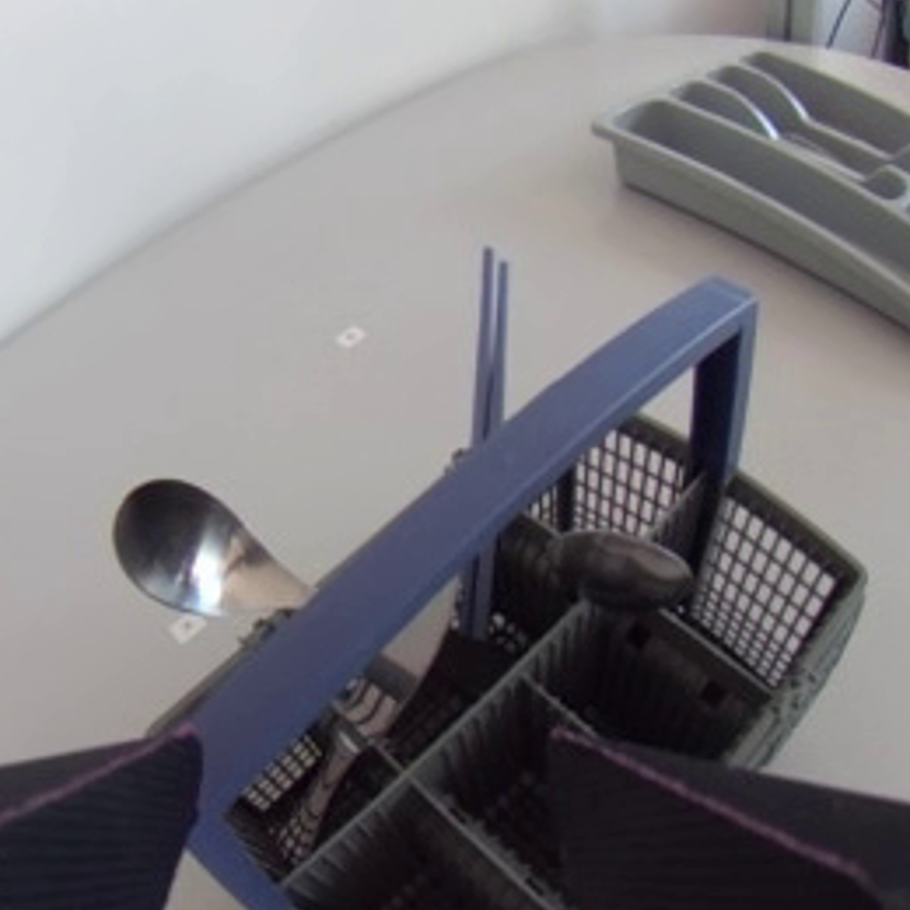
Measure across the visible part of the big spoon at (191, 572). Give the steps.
True span ~ 3.7 cm
Edge pixels: (163, 603), (240, 523)
Span in pixels = sqrt((240 - 163)**2 + (603 - 523)**2) = 111 px
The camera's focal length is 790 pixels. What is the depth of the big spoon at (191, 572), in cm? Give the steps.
Distance = focal length * true span / span in pixels = 790 * 3.7 / 111 = 26.3 cm
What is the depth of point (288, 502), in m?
0.464
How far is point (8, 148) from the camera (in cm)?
54.5
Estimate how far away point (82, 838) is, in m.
0.074
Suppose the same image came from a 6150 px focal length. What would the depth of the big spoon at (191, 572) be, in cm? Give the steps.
Distance = focal length * true span / span in pixels = 6150 * 3.7 / 111 = 205.0 cm
